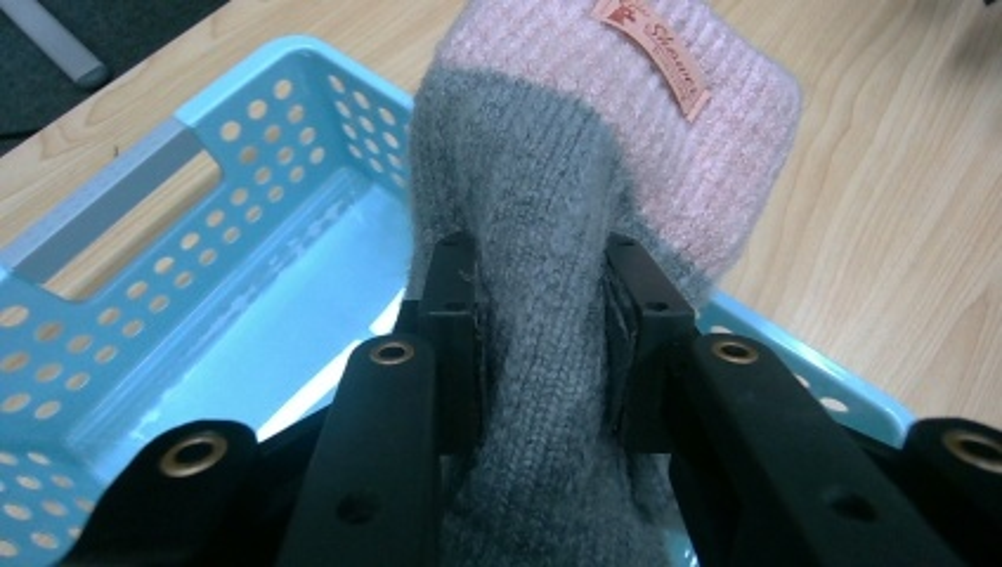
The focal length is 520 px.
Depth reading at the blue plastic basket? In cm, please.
Roughly 26.4 cm.
